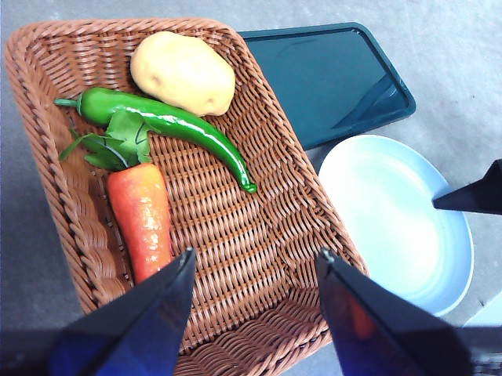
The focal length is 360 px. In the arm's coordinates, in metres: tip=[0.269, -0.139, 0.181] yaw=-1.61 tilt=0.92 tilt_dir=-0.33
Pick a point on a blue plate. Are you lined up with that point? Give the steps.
Blue plate: pixel (416, 248)
Spot straight below the gripper: (178, 327)
Offset right in the image: about 0.253 m
Offset up in the image: about 0.093 m
Image right, in the arm's axes = (cos(yaw), sin(yaw)) = (cos(-1.61), sin(-1.61)) = (-0.039, -0.999)
Image up, in the arm's axes = (-sin(yaw), cos(yaw)) = (0.999, -0.039)
Move = offset right * image right + offset up * image up = 0.253 * (-0.039, -0.999) + 0.093 * (0.999, -0.039) = (0.083, -0.256) m
Goal = tip + move = (0.269, -0.139) + (0.083, -0.256) = (0.352, -0.395) m
Distance to move = sqrt(0.083^2 + (-0.256)^2) = 0.269 m
Lined up (within 0.02 m)? 0.269 >= 0.02, so no
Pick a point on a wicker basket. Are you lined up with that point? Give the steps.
Wicker basket: pixel (241, 324)
Spot straight below the gripper: (178, 327)
Offset right in the image: about -0.015 m, after correcting for the viewing angle (in raw pixels, the point is right of the landing spot)
Offset up in the image: about -0.027 m
Image right, in the arm's axes = (cos(yaw), sin(yaw)) = (cos(-1.61), sin(-1.61)) = (-0.039, -0.999)
Image up, in the arm's axes = (-sin(yaw), cos(yaw)) = (0.999, -0.039)
Move = offset right * image right + offset up * image up = -0.015 * (-0.039, -0.999) + (-0.027) * (0.999, -0.039) = (-0.026, 0.016) m
Goal = tip + move = (0.269, -0.139) + (-0.026, 0.016) = (0.243, -0.123) m
Distance to move = sqrt((-0.026)^2 + 0.016^2) = 0.031 m
Lined up (within 0.02 m)? 0.031 >= 0.02, so no
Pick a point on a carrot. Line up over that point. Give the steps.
Carrot: pixel (136, 188)
Spot straight below the gripper: (178, 327)
Offset right in the image: about -0.047 m
Offset up in the image: about 0.084 m
Image right, in the arm's axes = (cos(yaw), sin(yaw)) = (cos(-1.61), sin(-1.61)) = (-0.039, -0.999)
Image up, in the arm's axes = (-sin(yaw), cos(yaw)) = (0.999, -0.039)
Move = offset right * image right + offset up * image up = -0.047 * (-0.039, -0.999) + 0.084 * (0.999, -0.039) = (0.086, 0.044) m
Goal = tip + move = (0.269, -0.139) + (0.086, 0.044) = (0.355, -0.095) m
Distance to move = sqrt(0.086^2 + 0.044^2) = 0.097 m
Already lined up (within 0.02 m)? 0.097 >= 0.02, so no
